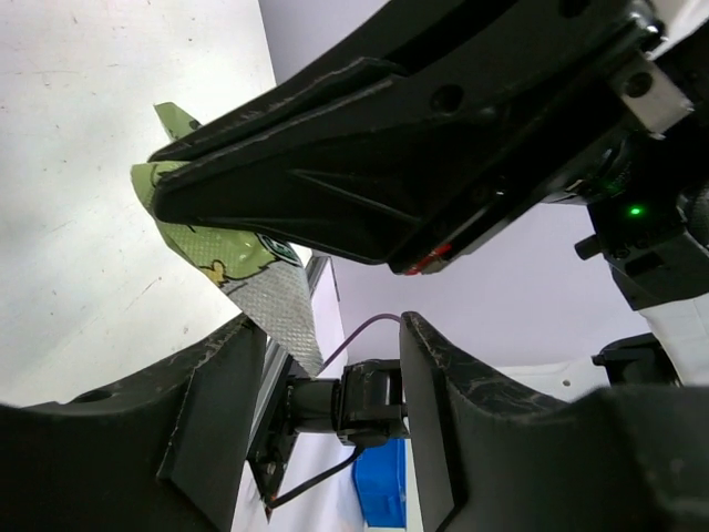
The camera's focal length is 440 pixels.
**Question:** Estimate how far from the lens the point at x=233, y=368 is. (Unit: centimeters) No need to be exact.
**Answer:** about 11 centimeters

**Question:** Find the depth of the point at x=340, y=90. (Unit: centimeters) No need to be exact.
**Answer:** about 11 centimeters

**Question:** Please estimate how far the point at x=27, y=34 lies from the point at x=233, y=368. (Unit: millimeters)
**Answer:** about 217 millimeters

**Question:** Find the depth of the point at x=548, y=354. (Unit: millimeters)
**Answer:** about 744 millimeters

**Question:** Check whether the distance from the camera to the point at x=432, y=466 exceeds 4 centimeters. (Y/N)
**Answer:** Y

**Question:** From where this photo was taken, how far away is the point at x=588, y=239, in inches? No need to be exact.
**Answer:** about 8 inches

